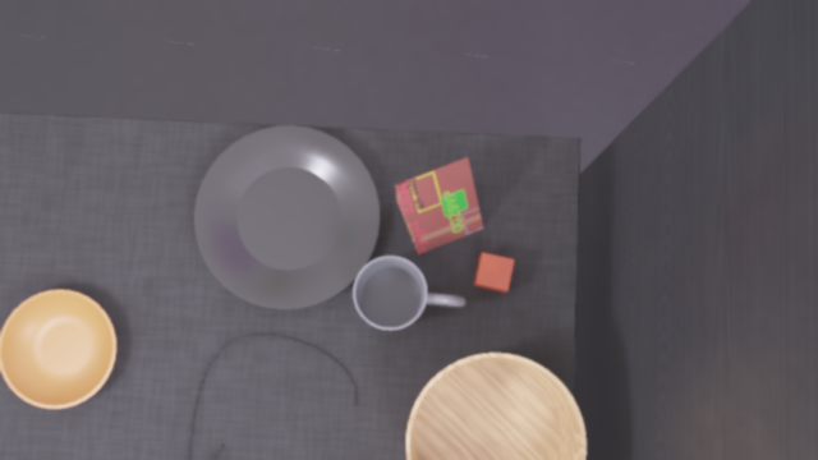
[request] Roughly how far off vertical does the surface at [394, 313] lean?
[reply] About 90 degrees.
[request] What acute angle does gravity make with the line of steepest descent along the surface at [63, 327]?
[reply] About 90 degrees.
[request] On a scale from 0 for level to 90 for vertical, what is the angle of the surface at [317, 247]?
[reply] About 0 degrees.
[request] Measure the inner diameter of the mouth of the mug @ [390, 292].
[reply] About 71 millimeters.
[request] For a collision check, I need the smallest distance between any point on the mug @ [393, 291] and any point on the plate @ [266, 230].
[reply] About 7 millimeters.
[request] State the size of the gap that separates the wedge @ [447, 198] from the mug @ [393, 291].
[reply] About 21 millimeters.
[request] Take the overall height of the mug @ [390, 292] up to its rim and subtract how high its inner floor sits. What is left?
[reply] About 73 millimeters.
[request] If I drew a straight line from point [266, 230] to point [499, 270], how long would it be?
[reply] About 258 millimeters.
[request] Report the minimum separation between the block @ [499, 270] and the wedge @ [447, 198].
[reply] About 27 millimeters.
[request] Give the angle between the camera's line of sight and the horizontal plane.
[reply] About 83 degrees.
